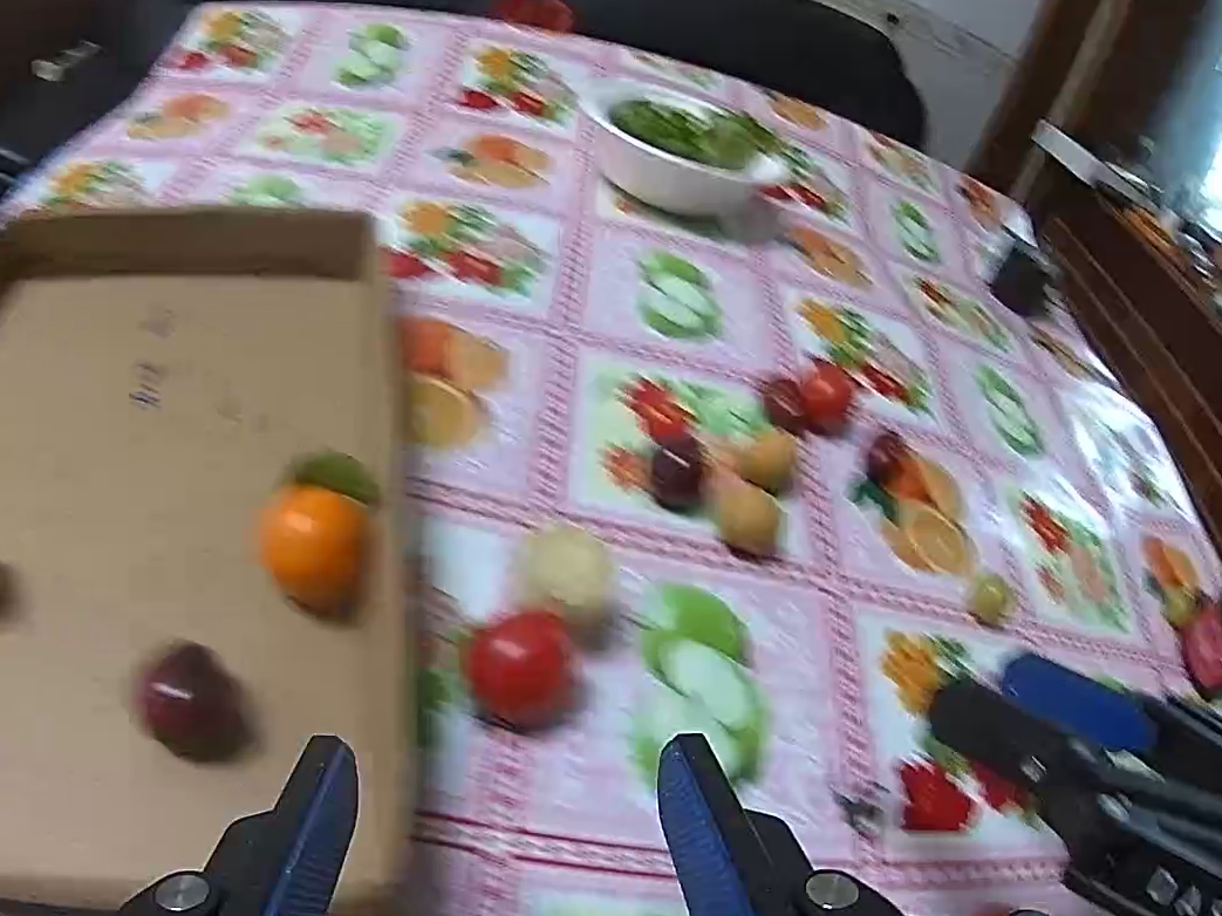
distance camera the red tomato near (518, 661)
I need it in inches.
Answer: 7.9 in
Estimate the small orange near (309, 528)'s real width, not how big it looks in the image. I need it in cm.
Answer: 3.2 cm
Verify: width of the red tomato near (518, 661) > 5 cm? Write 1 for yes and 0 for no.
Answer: 0
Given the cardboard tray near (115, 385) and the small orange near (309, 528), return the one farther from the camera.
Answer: the cardboard tray
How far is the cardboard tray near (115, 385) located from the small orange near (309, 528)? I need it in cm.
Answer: 13.5 cm
